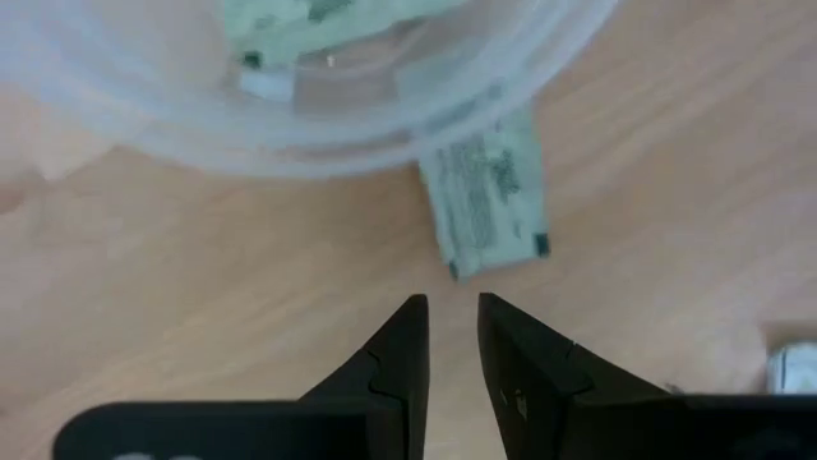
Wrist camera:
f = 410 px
left or right of the jaws: the pale green Stevia packet at pixel (278, 30)
A. left
B. right
A
How far from the camera would you say the pale green Stevia packet at pixel (278, 30) is?
A. 0.068m
B. 0.047m
C. 0.033m
D. 0.098m
D
Looking through the wrist camera, do I go up or down to face the pale green Stevia packet at pixel (278, 30) head-on?
A. down
B. up
B
